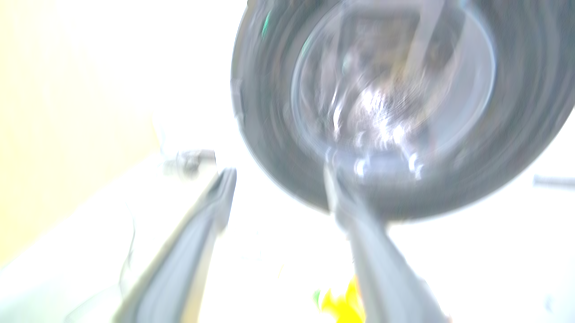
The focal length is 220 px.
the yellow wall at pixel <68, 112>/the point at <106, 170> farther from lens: point at <106, 170>
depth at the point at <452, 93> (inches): 14
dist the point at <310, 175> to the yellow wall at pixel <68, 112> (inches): 30
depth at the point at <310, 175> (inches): 17
